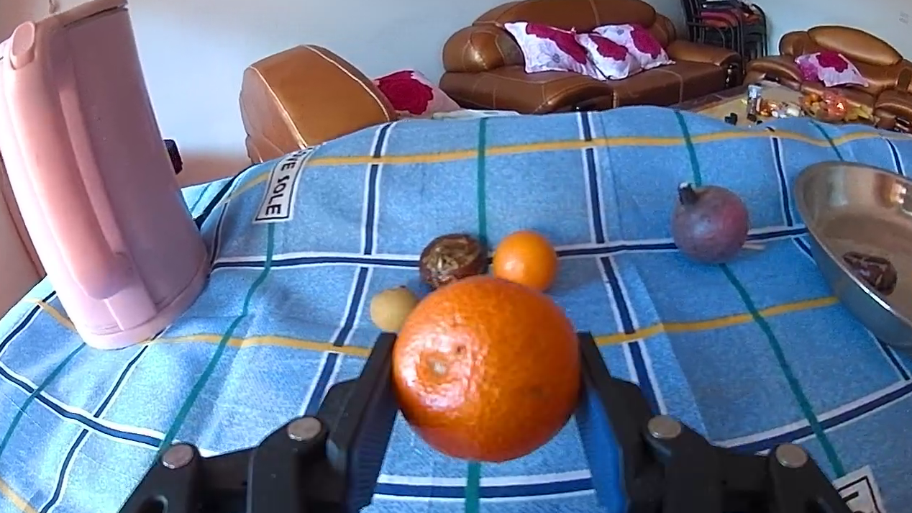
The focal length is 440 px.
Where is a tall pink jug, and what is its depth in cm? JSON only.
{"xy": [115, 237], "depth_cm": 20.4}
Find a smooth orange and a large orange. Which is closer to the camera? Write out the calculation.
Smooth orange: at (526, 259), depth ≈ 24.0 cm
Large orange: at (487, 370), depth ≈ 8.9 cm
Compare the depths: 8.9 < 24.0
Closer to the camera: large orange
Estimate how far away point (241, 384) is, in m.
0.200
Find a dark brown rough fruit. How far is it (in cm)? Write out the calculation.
Location: (454, 256)
Opposite edges: (419, 268), (484, 247)
Size in the image = √((484 - 419)² + (268 - 247)²) = 68 px
Physical size ≈ 4.1 cm
Distance = focal length × physical size / size in the image = 440 × 4.1 / 68 = 26.5 cm
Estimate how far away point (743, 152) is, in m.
0.285
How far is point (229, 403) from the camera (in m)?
0.190
